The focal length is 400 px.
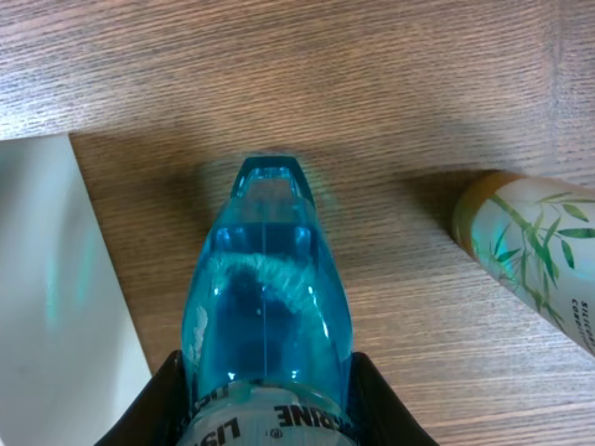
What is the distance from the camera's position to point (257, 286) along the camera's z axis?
0.259ft

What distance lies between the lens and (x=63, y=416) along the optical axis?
0.479 ft

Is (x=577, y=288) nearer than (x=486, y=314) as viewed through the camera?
Yes

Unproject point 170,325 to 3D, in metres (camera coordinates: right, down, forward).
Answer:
(-0.072, 0.058, 0.225)

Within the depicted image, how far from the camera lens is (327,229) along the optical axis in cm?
21.0

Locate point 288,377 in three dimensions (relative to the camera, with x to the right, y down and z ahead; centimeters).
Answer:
(-0.2, 2.8, 7.3)

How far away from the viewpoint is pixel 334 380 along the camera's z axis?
77 mm

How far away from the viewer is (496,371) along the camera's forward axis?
23.5 cm

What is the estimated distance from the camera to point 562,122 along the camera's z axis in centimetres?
19.7

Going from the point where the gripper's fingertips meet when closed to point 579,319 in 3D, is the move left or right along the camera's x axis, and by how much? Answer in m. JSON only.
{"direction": "right", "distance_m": 0.087}

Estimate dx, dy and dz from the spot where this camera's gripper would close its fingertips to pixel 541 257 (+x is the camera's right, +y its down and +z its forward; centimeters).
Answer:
(8.5, -2.3, 4.1)

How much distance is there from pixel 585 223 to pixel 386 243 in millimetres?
97

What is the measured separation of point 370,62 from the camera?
0.618ft

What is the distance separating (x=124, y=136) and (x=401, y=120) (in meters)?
0.136

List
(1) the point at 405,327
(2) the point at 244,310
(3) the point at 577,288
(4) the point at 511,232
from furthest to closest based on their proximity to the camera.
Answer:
(1) the point at 405,327 → (4) the point at 511,232 → (3) the point at 577,288 → (2) the point at 244,310

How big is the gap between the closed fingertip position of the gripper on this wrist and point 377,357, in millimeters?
151

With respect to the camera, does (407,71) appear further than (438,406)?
No

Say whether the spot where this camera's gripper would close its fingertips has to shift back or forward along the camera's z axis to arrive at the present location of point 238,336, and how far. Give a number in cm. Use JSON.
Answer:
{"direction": "back", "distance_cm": 2.0}

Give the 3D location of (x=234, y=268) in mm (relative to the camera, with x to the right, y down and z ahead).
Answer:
(-13, 9, 81)

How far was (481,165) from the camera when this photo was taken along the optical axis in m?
0.202

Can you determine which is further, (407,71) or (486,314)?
(486,314)

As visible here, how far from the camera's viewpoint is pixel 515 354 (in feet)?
0.761

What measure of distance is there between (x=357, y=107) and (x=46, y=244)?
15.0 centimetres

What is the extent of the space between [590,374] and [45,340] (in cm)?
28.0

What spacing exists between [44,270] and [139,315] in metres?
0.079

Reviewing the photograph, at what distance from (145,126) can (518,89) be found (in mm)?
180

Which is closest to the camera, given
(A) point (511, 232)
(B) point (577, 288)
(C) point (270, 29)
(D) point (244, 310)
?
(D) point (244, 310)
